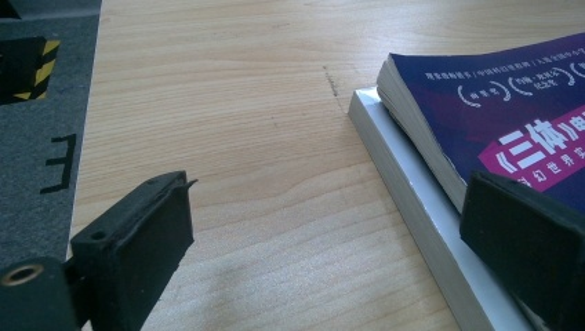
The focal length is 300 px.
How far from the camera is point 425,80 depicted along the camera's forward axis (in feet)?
0.457

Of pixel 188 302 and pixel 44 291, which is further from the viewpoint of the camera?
pixel 188 302

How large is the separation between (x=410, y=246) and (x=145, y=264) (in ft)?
0.372

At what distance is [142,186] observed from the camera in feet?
0.259

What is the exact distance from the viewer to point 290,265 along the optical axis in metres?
0.131

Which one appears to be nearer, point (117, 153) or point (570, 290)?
point (570, 290)

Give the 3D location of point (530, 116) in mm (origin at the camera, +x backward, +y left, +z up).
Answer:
(-141, -113, 23)

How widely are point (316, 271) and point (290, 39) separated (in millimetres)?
166

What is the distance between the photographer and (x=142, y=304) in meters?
0.067

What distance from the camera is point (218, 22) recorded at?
22.9 centimetres

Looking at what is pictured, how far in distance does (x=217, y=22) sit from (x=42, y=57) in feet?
4.079

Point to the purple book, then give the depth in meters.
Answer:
[497,124], 0.135 meters

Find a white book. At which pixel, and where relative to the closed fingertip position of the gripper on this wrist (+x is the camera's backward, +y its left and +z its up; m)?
(406, 200), offset (-0.025, -0.043, -0.009)

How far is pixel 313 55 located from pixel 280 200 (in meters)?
0.115

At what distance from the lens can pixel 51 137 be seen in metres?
0.904

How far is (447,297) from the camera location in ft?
0.403

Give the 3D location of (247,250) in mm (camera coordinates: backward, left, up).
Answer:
(-135, 20, -38)

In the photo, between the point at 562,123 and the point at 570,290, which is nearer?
the point at 570,290

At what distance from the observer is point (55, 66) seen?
1.068 metres
